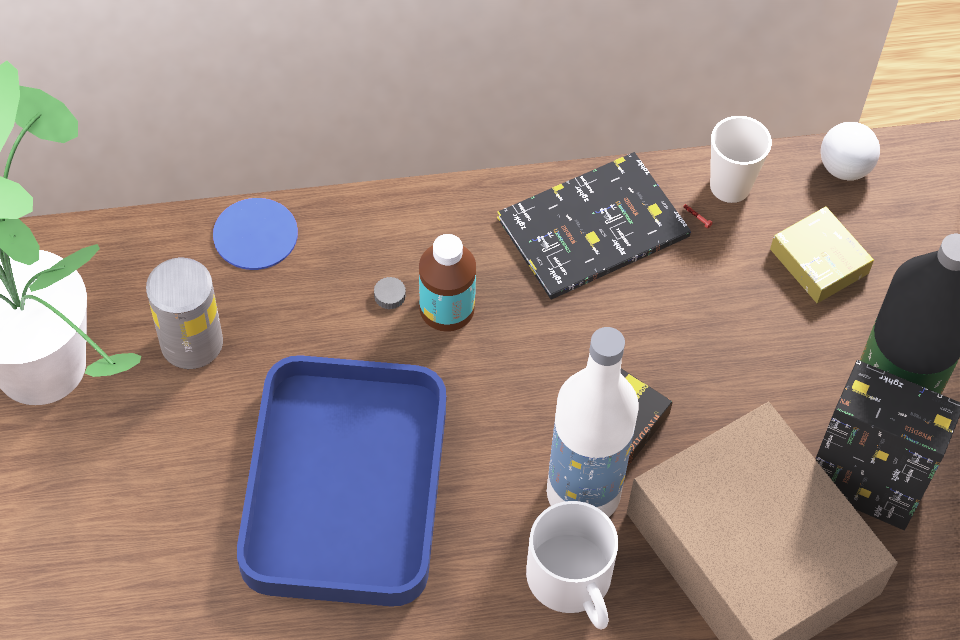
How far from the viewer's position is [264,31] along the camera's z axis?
2.33m

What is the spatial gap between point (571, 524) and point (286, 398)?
33.1 centimetres

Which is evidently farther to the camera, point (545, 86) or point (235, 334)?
point (545, 86)

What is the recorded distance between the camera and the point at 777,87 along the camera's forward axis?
2.59 meters

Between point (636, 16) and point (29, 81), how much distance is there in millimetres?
789

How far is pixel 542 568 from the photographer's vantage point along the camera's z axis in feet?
5.73

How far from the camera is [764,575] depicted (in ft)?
5.72

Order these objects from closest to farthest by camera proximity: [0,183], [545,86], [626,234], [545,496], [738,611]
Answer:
[0,183] → [738,611] → [545,496] → [626,234] → [545,86]

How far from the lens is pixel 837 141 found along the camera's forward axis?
203.8 cm

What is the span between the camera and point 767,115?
8.673ft

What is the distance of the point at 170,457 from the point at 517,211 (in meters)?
0.47

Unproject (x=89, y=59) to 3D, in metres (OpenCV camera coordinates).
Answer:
(-0.494, -0.330, 2.328)

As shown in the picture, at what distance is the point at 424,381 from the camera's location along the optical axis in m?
1.92

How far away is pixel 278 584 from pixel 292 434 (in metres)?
0.18

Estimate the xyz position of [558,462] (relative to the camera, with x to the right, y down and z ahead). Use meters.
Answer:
(0.076, 0.138, 1.775)

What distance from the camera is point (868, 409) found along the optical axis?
173.9cm

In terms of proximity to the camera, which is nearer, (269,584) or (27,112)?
(27,112)

